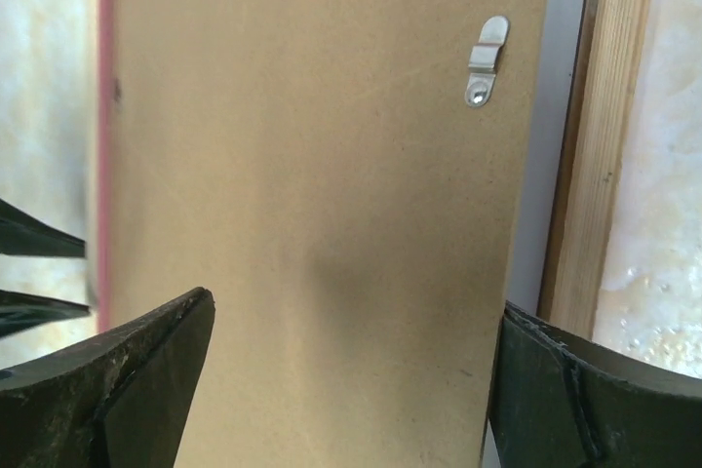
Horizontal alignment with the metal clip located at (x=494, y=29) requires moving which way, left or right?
right
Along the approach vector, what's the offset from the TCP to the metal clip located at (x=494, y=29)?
4.1 centimetres
